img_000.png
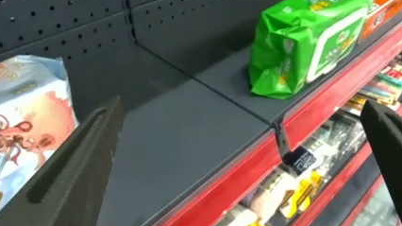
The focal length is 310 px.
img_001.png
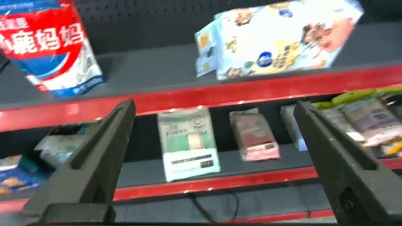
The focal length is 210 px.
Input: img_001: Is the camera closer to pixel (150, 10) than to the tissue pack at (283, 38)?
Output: no
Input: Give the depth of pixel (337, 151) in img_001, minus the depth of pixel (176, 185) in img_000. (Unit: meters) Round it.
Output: -0.23 meters
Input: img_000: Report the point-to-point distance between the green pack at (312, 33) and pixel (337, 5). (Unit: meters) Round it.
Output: around 0.07 meters
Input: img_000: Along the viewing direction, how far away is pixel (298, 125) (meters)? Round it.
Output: around 0.38 meters
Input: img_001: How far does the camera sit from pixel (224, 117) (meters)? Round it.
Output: around 0.81 meters
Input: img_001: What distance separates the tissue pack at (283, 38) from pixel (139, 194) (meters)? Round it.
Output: around 0.69 meters
